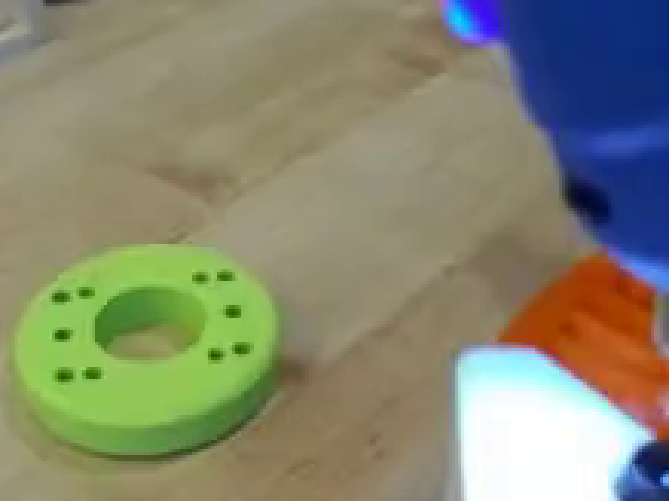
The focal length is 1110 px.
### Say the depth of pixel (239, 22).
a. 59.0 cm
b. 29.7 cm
a

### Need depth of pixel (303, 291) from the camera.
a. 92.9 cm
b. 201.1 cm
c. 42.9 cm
c

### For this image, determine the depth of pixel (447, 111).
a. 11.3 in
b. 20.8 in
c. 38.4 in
b

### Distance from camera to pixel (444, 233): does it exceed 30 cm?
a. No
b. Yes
b

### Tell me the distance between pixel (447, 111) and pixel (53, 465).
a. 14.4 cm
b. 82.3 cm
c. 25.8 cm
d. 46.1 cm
c

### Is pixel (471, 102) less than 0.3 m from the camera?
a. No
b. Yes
a

